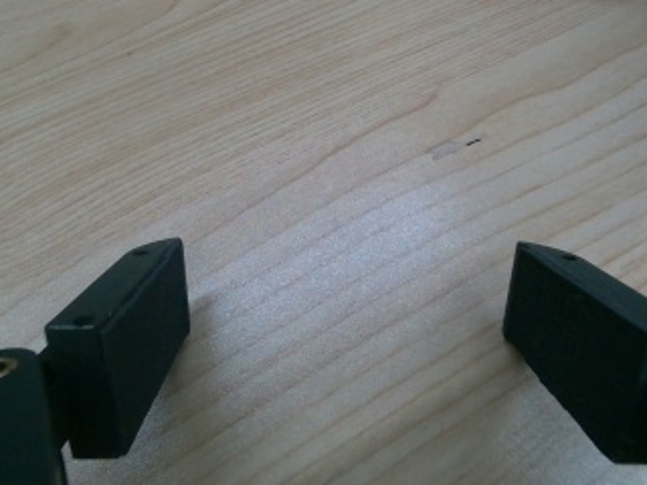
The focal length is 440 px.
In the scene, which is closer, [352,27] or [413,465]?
[413,465]

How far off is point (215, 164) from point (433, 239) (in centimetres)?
6.5

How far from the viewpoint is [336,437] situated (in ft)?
0.306

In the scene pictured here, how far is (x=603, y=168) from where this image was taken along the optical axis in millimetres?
131

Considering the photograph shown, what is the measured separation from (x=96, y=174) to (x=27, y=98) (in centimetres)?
4.2

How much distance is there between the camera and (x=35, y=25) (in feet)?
0.498

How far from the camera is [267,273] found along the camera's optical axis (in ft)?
0.363

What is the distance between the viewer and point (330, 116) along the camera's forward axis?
0.448 ft

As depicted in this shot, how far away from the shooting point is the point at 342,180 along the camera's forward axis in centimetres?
12.5

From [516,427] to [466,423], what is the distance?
0.011 meters

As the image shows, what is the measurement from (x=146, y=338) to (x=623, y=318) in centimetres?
7.3

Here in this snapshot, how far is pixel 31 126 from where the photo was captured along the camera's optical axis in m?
0.130

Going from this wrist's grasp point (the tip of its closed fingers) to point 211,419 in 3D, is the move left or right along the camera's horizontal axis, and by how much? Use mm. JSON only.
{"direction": "left", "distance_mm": 29}

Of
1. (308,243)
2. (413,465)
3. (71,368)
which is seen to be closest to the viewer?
(71,368)

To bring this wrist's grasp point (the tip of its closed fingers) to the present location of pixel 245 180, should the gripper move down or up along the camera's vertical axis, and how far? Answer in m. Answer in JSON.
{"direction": "up", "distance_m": 0.025}

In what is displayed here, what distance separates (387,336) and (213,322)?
0.041 meters

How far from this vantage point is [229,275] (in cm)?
11.0

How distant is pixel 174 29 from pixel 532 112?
0.408 feet

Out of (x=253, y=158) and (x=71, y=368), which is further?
(x=253, y=158)

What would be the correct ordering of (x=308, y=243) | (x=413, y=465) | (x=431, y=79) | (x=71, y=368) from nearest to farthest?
(x=71, y=368)
(x=413, y=465)
(x=308, y=243)
(x=431, y=79)

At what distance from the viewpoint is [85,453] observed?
63 mm

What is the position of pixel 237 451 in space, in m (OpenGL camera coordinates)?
(-0.018, -0.044, -0.091)

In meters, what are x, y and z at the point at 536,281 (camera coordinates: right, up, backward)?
(0.039, -0.007, -0.081)

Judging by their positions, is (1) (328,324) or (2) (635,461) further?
(1) (328,324)

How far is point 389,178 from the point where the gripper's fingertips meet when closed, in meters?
0.032

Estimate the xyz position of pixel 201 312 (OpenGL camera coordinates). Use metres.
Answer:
(-0.030, -0.017, -0.105)

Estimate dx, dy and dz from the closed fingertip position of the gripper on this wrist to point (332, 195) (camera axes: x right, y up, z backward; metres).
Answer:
(-0.002, 0.021, -0.009)
